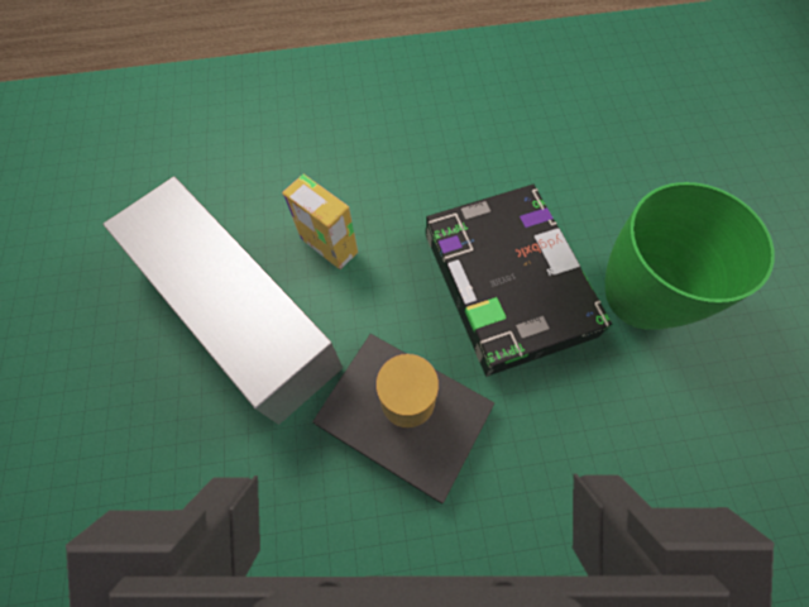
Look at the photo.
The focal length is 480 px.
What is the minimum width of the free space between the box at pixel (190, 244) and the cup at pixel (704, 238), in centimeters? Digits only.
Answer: 19.9
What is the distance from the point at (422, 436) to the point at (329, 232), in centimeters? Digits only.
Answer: 15.7
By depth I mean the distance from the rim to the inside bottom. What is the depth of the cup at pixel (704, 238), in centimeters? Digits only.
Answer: 8.2
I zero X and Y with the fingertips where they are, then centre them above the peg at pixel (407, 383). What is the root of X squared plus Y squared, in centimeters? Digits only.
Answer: 7.3
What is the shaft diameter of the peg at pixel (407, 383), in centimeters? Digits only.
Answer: 3.8
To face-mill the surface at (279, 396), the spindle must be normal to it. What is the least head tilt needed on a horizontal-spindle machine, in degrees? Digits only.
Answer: 1
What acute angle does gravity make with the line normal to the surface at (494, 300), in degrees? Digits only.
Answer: 0
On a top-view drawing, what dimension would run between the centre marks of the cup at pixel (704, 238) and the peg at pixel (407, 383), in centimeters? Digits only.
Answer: 20.6
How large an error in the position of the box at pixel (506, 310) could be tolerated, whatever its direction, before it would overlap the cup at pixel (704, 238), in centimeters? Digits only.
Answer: 1.1
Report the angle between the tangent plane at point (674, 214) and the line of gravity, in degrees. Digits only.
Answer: 6
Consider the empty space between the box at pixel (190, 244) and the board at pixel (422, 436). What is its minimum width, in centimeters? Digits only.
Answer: 0.7
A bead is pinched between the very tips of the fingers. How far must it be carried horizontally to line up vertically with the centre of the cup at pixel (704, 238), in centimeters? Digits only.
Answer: 24.3
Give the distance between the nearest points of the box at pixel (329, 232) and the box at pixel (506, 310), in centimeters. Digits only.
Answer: 5.9
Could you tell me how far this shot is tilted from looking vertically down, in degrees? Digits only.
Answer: 24
